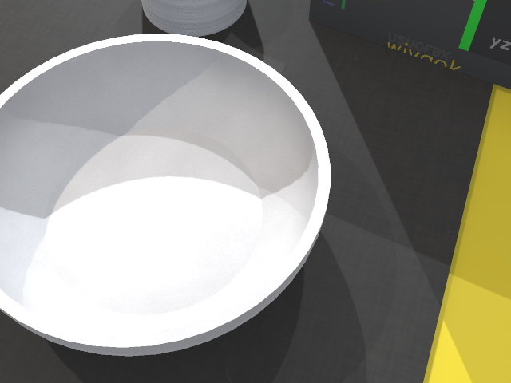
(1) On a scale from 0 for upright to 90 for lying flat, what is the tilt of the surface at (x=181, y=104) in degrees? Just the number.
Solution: 47
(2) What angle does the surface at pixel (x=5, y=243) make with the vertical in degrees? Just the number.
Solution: 39
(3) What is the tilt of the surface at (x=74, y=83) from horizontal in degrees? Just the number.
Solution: 73
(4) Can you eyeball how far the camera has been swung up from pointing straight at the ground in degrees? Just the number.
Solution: 33
